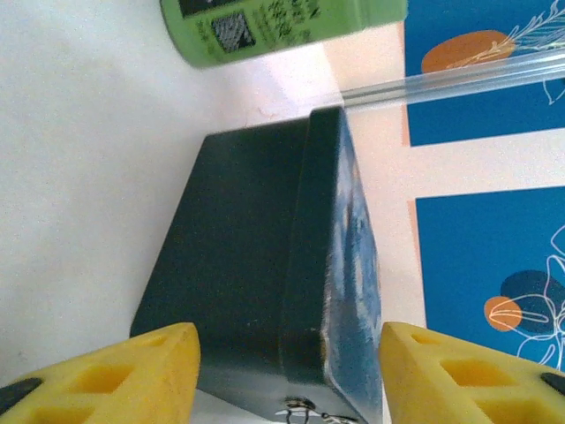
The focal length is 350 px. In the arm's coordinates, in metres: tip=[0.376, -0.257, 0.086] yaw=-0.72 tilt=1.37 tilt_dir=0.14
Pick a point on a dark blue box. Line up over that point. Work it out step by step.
Dark blue box: at (257, 256)
Going straight down, the gripper lands at: (96, 340)
Gap right in the picture ≈ 0.022 m
Gap up in the picture ≈ 0.029 m
Picture right, in the arm's axes = (cos(yaw), sin(yaw)) = (cos(-0.72), sin(-0.72)) = (0.752, -0.659)
Picture up, in the arm's axes = (-sin(yaw), cos(yaw)) = (0.659, 0.752)
Move = gap right · picture right + gap up · picture up = 0.022 · (0.752, -0.659) + 0.029 · (0.659, 0.752) = (0.036, 0.007) m
New position = tip + move = (0.376, -0.257) + (0.036, 0.007) = (0.412, -0.250) m
Length of the move = √(0.036² + 0.007²) = 0.037 m
Lined up before the move (within 0.02 m)? 0.037 ≥ 0.02, so no
